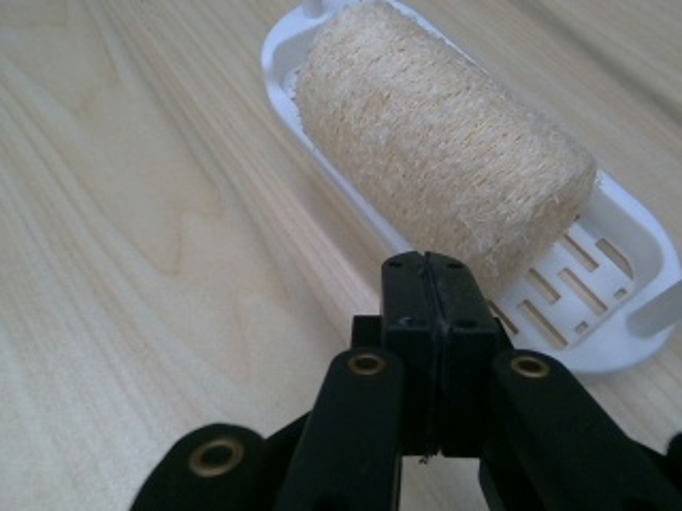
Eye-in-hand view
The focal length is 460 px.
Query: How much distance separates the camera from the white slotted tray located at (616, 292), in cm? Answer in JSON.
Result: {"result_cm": 13.7}
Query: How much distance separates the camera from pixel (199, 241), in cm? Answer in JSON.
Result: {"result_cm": 15.3}
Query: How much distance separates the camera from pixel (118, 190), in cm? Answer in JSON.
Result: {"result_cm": 16.4}
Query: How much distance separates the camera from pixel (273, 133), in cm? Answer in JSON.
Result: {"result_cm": 17.2}
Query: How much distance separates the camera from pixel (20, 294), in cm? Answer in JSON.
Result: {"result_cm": 14.8}
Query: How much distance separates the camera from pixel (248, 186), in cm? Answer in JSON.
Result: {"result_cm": 16.2}
